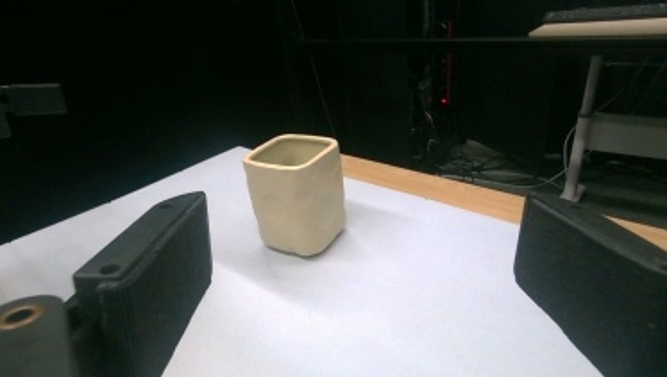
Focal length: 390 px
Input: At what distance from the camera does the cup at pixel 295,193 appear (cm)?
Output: 36.8cm
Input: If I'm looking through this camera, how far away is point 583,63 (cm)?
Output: 165.3cm
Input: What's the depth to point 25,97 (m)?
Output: 0.308m
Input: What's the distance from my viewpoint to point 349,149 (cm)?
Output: 188.7cm
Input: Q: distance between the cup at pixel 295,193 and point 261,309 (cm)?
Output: 11.0cm
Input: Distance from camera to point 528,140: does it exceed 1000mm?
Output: yes
